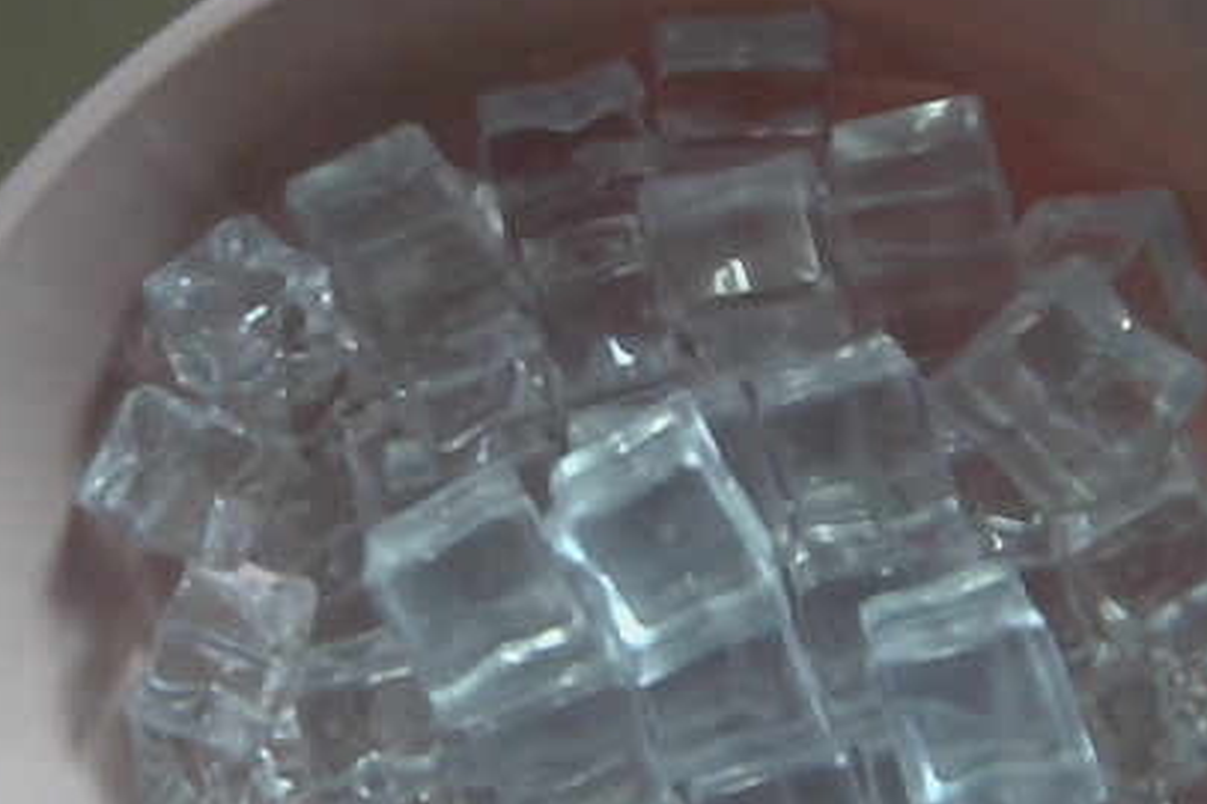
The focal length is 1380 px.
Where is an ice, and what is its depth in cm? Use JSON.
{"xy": [984, 731], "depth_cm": 16.7}
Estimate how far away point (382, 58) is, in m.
0.161
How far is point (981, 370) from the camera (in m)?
0.179
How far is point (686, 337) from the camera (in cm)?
18.0
